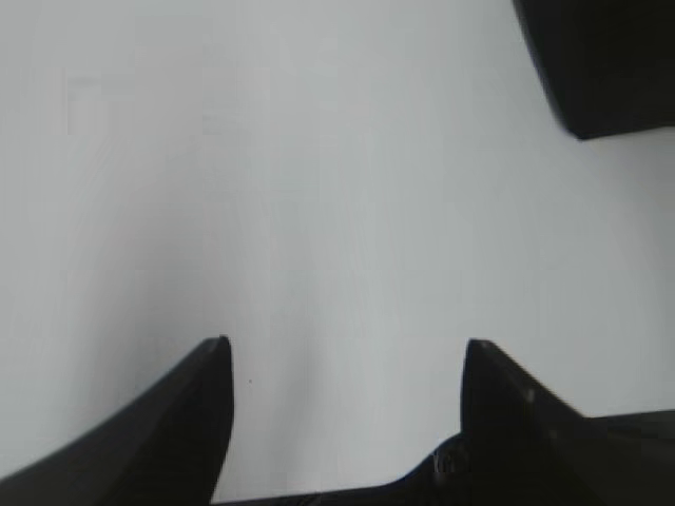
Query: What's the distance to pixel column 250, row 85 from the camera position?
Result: 0.362 metres
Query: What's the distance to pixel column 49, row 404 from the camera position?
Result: 0.296 metres
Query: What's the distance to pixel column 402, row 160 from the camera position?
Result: 0.353 metres
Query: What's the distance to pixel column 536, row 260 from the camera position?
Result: 0.339 metres
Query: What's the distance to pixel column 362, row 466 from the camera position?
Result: 0.298 metres
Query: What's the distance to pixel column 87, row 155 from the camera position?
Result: 0.340 metres
